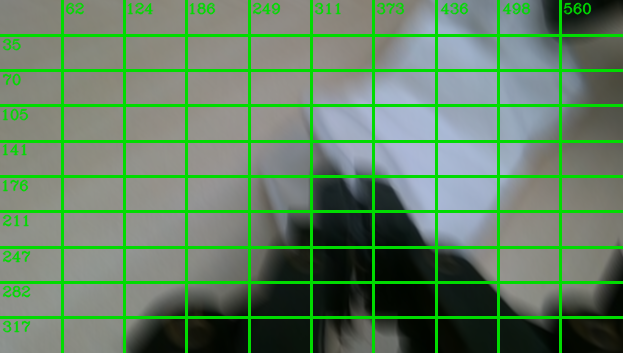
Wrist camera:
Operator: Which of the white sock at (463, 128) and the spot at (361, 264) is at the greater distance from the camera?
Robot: white sock at (463, 128)
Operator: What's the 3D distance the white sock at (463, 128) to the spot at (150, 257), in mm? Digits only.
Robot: 145
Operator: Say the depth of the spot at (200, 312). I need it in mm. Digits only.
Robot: 60
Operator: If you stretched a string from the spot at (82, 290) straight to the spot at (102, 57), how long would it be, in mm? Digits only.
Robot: 110
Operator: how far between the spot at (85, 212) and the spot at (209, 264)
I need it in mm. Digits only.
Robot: 51
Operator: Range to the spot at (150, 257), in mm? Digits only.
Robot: 128
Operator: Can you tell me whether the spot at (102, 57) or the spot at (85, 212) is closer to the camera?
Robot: spot at (85, 212)
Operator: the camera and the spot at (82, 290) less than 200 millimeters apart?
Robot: yes
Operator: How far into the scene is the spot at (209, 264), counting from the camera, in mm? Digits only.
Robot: 129
